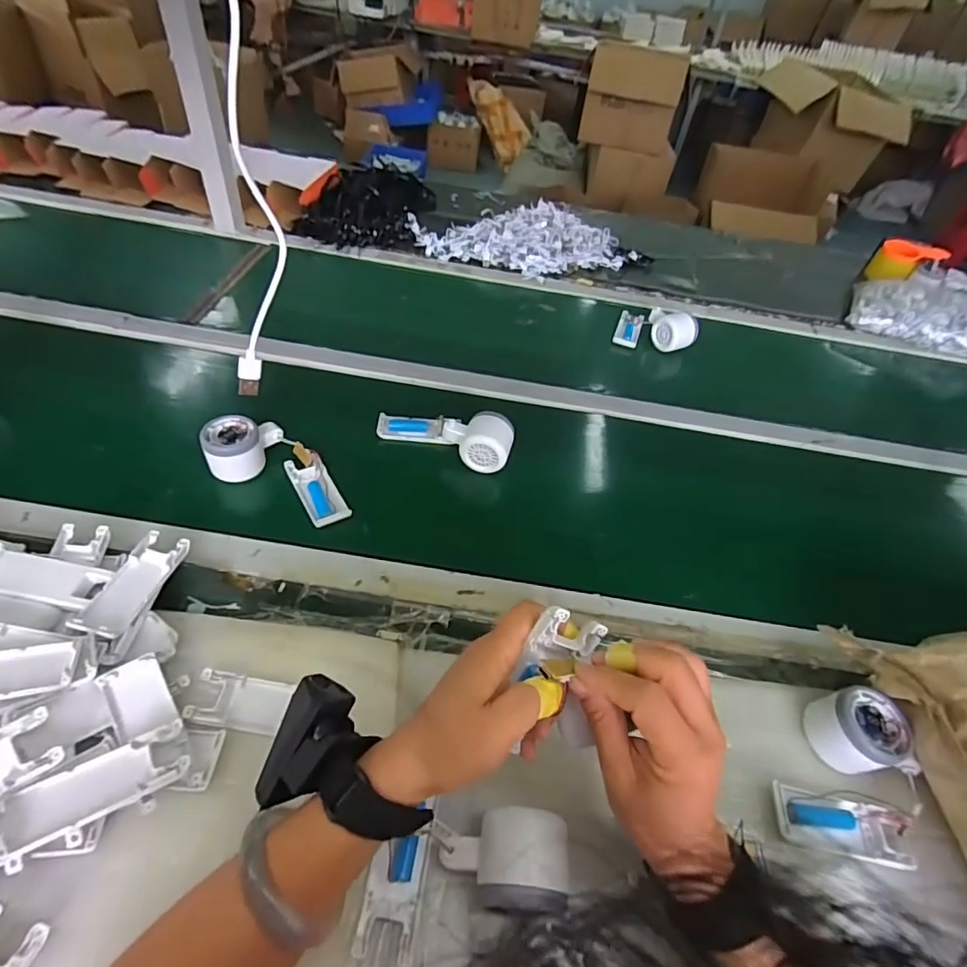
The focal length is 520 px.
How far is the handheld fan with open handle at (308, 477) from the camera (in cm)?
58.6
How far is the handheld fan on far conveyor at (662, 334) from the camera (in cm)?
88.9
